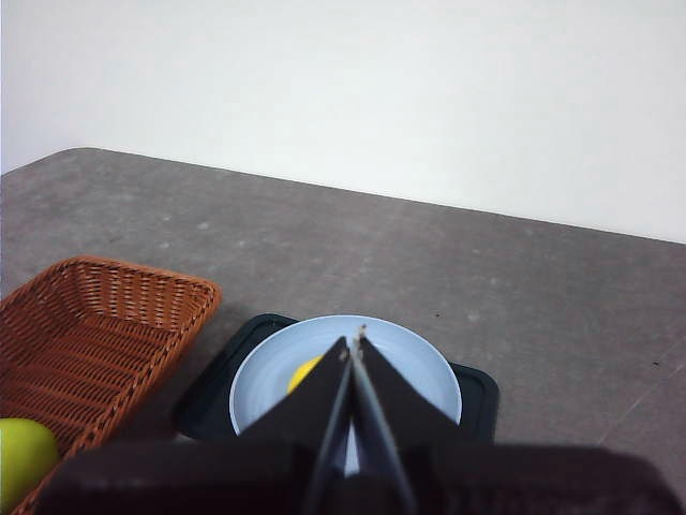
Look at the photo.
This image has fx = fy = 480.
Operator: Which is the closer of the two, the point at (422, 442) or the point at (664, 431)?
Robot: the point at (422, 442)
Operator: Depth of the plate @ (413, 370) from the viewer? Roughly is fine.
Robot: 0.46 m
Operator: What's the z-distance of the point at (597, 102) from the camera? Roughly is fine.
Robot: 0.65 m
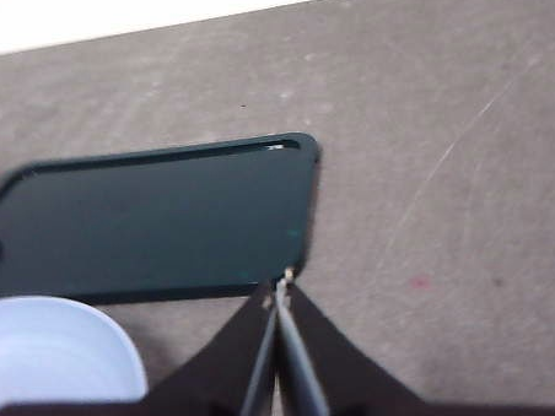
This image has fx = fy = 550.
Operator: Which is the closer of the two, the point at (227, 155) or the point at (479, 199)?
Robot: the point at (479, 199)
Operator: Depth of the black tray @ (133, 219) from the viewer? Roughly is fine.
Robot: 0.38 m
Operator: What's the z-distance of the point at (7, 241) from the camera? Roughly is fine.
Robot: 0.39 m
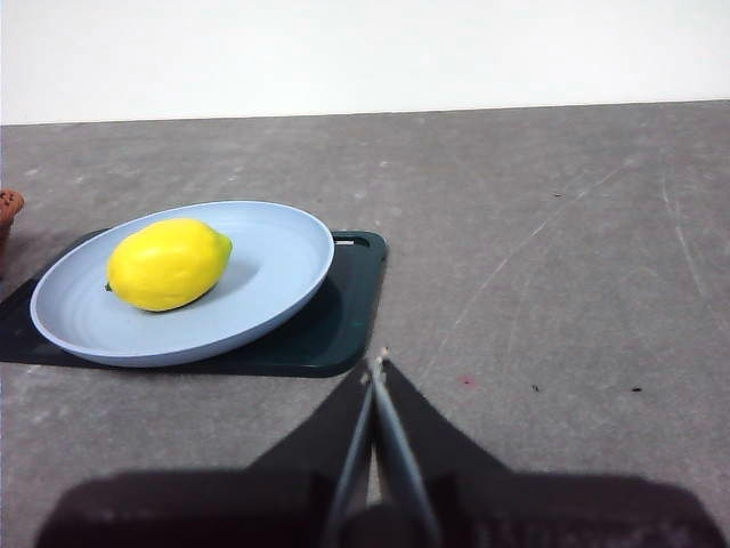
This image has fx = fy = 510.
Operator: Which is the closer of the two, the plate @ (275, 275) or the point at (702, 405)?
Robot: the point at (702, 405)
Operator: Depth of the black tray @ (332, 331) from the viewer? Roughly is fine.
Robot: 0.33 m
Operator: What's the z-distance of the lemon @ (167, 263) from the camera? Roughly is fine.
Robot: 0.33 m
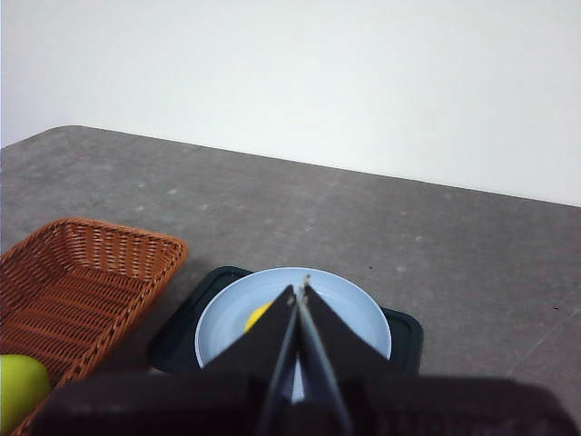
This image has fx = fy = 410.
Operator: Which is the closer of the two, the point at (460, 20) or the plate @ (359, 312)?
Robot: the plate @ (359, 312)
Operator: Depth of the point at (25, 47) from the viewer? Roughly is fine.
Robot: 0.92 m
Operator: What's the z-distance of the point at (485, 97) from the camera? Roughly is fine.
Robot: 0.67 m
